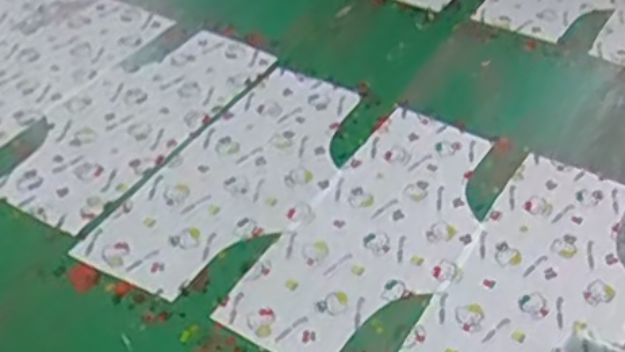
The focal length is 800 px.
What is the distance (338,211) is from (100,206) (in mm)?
239

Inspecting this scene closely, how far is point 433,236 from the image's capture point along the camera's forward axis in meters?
0.77

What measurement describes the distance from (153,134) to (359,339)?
36.6cm

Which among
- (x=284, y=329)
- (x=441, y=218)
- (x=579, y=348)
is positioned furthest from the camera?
(x=441, y=218)

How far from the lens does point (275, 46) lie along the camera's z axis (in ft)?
3.48

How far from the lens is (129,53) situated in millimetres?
1051

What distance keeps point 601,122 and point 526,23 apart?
9.16 inches

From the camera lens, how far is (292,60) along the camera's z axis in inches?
40.50

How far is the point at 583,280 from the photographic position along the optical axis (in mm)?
708

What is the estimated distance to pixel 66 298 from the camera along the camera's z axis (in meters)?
0.76

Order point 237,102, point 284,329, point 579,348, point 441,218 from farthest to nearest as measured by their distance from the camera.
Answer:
point 237,102
point 441,218
point 284,329
point 579,348

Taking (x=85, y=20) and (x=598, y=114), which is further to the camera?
(x=85, y=20)

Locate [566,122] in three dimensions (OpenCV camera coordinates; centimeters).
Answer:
(28.6, -6.1, 87.2)

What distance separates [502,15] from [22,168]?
2.008 feet

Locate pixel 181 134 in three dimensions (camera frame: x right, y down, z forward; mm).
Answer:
(-141, -46, 928)

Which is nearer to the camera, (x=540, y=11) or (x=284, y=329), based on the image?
(x=284, y=329)

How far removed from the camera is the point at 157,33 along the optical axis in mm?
1082

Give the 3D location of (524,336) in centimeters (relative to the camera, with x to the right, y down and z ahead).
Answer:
(18.3, 14.0, 67.3)

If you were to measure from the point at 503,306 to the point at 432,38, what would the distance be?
448 mm

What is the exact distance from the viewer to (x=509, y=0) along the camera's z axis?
1082 mm

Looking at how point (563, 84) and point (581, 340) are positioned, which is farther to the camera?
point (563, 84)

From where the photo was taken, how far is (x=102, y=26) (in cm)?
111.0

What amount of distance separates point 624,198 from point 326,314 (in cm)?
32.5
